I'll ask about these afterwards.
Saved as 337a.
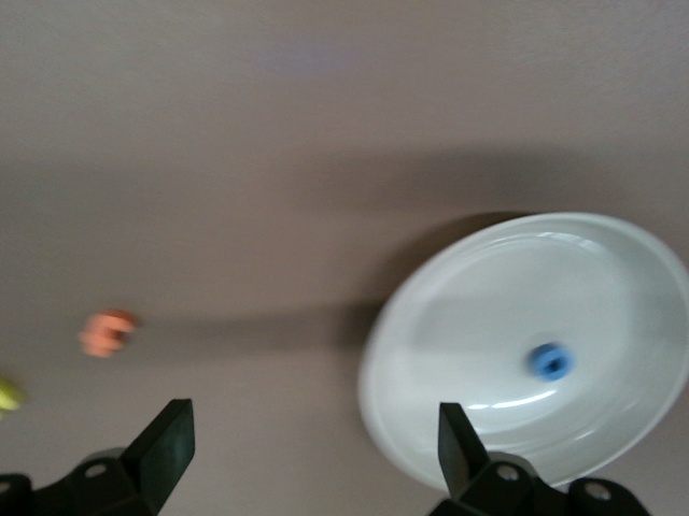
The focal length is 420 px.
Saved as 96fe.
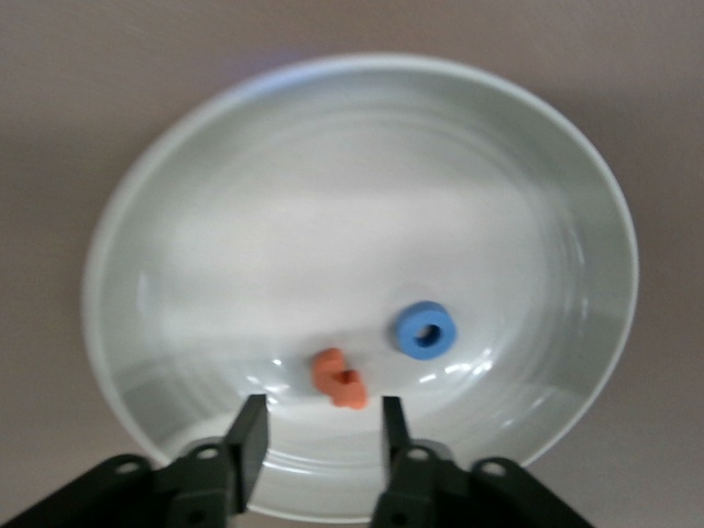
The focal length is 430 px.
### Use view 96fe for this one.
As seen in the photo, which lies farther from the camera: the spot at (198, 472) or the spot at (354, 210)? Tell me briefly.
The farther one is the spot at (354, 210).

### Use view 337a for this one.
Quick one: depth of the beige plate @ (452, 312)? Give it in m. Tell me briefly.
It's about 0.249 m away.

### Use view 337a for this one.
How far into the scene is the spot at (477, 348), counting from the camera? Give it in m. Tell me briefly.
Approximately 0.260 m.

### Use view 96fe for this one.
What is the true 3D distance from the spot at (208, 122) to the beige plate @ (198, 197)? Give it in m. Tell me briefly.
My estimate is 0.032 m.

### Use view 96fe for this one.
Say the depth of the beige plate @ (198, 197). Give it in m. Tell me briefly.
Maybe 0.142 m.

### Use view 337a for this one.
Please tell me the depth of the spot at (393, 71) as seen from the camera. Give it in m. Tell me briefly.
Approximately 0.203 m.

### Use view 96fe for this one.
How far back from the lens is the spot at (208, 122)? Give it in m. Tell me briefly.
Its depth is about 0.117 m.

